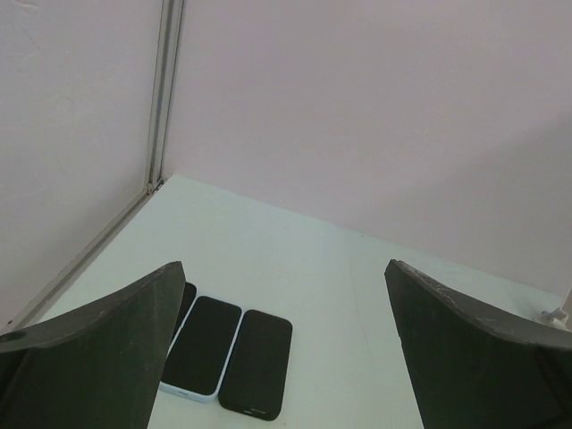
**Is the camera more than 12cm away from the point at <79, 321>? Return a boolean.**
False

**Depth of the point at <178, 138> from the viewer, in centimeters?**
I'd say 75.5cm.

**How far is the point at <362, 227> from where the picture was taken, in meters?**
That's 0.827m.

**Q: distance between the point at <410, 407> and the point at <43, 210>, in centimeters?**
Looks like 56.1cm.

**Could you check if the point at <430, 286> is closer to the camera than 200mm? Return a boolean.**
True

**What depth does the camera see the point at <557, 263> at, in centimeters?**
83.0cm.

